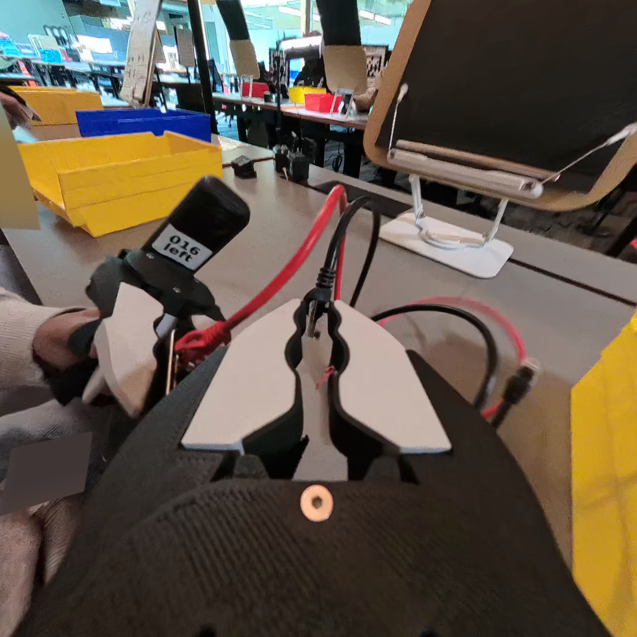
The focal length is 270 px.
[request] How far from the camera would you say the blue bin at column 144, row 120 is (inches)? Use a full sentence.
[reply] The distance between the lens and the blue bin at column 144, row 120 is 26.9 in.
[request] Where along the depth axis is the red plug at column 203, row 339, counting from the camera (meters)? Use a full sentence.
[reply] In camera coordinates, the red plug at column 203, row 339 has a depth of 0.158 m.
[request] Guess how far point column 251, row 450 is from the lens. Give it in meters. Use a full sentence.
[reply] Seen from the camera, point column 251, row 450 lies at a depth of 0.065 m.
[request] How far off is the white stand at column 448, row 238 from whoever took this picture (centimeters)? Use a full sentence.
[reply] In this image, the depth of the white stand at column 448, row 238 is roughly 50.6 cm.
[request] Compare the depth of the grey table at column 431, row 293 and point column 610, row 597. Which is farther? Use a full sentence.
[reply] Out of the grey table at column 431, row 293 and point column 610, row 597, the one further from the camera is the grey table at column 431, row 293.
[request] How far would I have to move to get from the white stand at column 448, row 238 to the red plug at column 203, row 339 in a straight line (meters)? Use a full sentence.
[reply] As the crow flies, the white stand at column 448, row 238 to the red plug at column 203, row 339 is 0.497 m.
